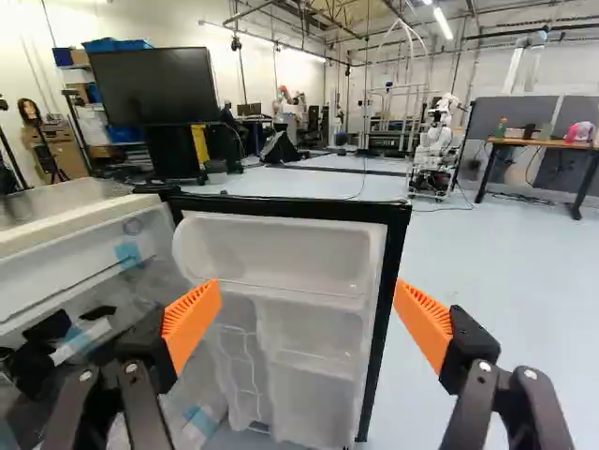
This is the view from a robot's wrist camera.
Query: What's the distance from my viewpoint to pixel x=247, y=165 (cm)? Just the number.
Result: 530.4
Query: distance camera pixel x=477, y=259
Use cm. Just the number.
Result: 164.7
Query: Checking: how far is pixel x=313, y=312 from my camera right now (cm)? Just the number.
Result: 45.6
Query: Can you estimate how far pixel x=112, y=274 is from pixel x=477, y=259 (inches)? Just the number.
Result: 80.6
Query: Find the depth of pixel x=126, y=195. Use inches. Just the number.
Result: 17.3
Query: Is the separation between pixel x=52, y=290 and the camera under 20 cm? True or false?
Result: False
